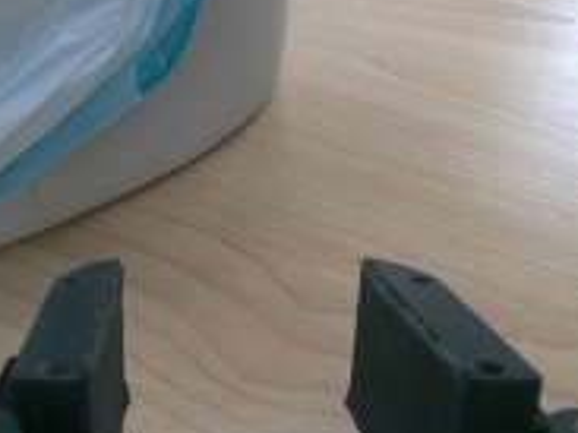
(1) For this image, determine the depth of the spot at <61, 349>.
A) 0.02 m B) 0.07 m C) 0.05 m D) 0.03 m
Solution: B
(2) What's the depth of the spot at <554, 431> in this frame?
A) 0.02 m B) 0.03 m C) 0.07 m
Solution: C
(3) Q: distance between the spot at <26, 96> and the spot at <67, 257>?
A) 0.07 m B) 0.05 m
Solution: A
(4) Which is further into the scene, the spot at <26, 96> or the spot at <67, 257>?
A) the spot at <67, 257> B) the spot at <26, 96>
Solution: A
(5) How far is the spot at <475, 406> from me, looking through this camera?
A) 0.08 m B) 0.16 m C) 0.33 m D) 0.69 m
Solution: A
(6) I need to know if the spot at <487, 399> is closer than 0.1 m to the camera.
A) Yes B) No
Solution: A
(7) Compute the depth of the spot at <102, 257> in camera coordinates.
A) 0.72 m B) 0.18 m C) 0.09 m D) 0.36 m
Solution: B
